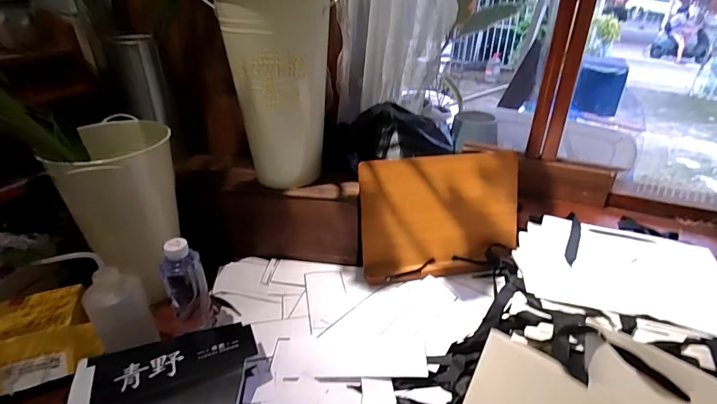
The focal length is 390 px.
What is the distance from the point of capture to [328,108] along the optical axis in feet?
2.807

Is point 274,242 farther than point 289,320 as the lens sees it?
Yes

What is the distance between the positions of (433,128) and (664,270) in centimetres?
49.1

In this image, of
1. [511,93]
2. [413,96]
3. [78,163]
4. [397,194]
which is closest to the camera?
[78,163]

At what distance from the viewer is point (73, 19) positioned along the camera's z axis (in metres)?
0.950

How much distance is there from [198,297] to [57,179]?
0.848 ft

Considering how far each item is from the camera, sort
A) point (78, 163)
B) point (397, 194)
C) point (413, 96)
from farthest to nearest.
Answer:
point (413, 96) > point (397, 194) > point (78, 163)

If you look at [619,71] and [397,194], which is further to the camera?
[619,71]

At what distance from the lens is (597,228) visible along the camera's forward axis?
75.3 centimetres

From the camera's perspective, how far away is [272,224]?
2.583ft

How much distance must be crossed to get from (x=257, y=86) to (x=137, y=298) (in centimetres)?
36.6

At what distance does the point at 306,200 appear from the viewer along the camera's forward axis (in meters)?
0.749

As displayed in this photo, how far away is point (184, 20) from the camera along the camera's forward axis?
79.6cm

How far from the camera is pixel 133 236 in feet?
2.132

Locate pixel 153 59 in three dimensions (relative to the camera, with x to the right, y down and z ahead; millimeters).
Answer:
(-397, -276, 774)

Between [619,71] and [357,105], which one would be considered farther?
[619,71]

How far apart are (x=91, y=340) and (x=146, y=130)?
356 mm

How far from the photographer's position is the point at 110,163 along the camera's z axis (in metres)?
0.558

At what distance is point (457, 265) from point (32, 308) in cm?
70.7

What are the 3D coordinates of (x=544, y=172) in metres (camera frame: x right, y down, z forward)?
(0.412, -0.065, 0.855)

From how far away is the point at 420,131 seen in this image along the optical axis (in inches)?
32.48

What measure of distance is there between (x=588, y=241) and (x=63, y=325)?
2.827 feet

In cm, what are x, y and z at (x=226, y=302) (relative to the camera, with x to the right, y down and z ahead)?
(-23.3, 17.8, 71.0)
